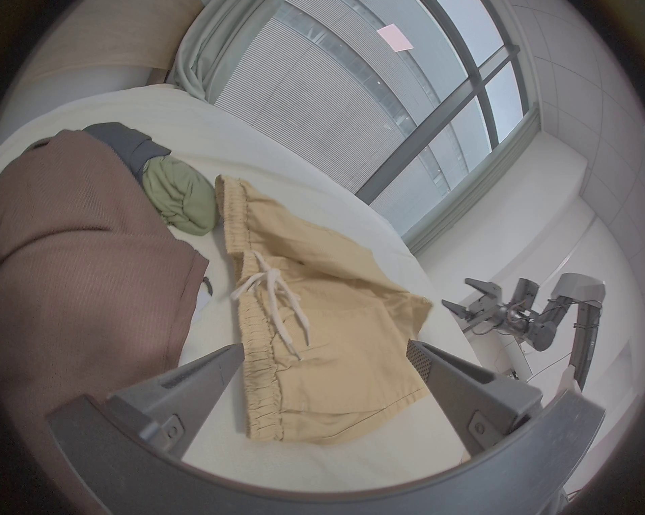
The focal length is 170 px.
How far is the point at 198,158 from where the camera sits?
0.894 feet

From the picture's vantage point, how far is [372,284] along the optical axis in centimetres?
29.7

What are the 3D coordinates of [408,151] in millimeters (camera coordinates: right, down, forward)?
(684, -843, 1180)

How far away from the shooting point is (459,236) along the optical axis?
5.586 feet

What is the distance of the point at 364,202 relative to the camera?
141.9 centimetres

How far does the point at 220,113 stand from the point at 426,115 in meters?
1.485

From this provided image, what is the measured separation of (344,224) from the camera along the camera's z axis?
586 mm

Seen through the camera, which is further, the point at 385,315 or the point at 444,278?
the point at 444,278

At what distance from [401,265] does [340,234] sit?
17.76 inches

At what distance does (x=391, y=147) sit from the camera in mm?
1233

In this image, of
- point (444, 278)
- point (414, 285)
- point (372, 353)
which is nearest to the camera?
point (372, 353)

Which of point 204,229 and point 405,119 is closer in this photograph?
point 204,229

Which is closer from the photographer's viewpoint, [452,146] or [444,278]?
[452,146]

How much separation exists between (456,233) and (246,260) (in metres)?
2.281

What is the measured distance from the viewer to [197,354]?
11.6cm

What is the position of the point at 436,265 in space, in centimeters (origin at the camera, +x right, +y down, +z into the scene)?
(134.0, 9.5, 184.3)

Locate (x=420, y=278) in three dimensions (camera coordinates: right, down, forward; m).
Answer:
(0.555, 0.116, 0.908)

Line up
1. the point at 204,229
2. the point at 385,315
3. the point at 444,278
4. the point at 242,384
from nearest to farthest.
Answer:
1. the point at 242,384
2. the point at 204,229
3. the point at 385,315
4. the point at 444,278

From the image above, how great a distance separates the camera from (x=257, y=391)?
0.117 meters

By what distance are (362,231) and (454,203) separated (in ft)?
5.036

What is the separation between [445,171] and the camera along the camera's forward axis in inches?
54.97

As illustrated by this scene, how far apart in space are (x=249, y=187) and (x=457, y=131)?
188.6cm

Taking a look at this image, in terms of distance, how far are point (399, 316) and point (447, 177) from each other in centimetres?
180.9
